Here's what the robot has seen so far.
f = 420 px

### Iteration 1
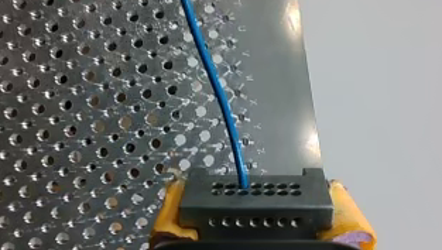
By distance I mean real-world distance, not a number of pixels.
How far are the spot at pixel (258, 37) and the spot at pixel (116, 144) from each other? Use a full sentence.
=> The distance from the spot at pixel (258, 37) to the spot at pixel (116, 144) is 14.0 cm.
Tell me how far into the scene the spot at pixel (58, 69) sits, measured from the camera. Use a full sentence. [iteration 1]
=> Along the camera's viewing axis, the spot at pixel (58, 69) is 33.4 cm out.
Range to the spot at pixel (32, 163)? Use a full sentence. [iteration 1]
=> Seen from the camera, the spot at pixel (32, 163) lies at a depth of 33.2 cm.

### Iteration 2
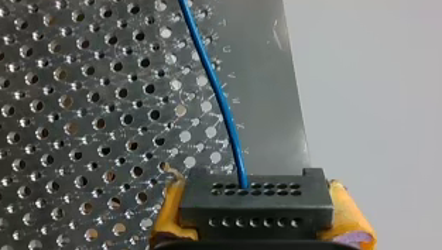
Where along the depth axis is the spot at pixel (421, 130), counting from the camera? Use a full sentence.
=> Relative to the camera, the spot at pixel (421, 130) sits at a depth of 34.6 cm.
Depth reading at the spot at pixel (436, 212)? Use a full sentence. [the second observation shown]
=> Judging by eye, the spot at pixel (436, 212) is 34.7 cm from the camera.
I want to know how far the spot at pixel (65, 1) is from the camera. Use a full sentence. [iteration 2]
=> The range from the camera to the spot at pixel (65, 1) is 32.2 cm.
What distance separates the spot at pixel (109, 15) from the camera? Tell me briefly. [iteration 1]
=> The depth of the spot at pixel (109, 15) is 33.7 cm.
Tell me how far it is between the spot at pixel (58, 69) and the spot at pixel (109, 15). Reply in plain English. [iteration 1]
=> Straight-line distance, the spot at pixel (58, 69) to the spot at pixel (109, 15): 5.7 cm.
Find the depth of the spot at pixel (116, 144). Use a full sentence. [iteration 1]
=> Along the camera's viewing axis, the spot at pixel (116, 144) is 33.6 cm out.
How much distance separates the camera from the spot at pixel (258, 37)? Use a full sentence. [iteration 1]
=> The spot at pixel (258, 37) appears at a camera distance of 34.4 cm.
